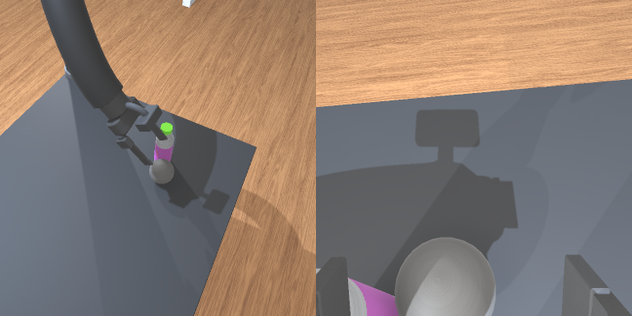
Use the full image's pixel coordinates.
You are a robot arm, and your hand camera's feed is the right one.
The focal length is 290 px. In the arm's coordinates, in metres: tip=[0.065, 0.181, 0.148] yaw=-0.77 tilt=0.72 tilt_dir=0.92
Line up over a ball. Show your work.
Ball: pixel (445, 281)
Going straight down, the gripper lands at: (470, 307)
Gap right in the picture ≈ -0.013 m
Gap up in the picture ≈ 0.014 m
Picture right, in the arm's axes = (cos(yaw), sin(yaw)) = (cos(-0.77), sin(-0.77)) = (0.718, -0.696)
Picture up, in the arm's axes = (-sin(yaw), cos(yaw)) = (0.696, 0.718)
Move = gap right × picture right + gap up × picture up = -0.013 × (0.718, -0.696) + 0.014 × (0.696, 0.718) = (0.000, 0.019) m
Goal = tip + move = (0.065, 0.181) + (0.000, 0.019) = (0.065, 0.200) m
Distance to move = √(0.000² + 0.019²) = 0.019 m
Lined up to begin with (within 0.02 m)? 0.019 < 0.02, so yes
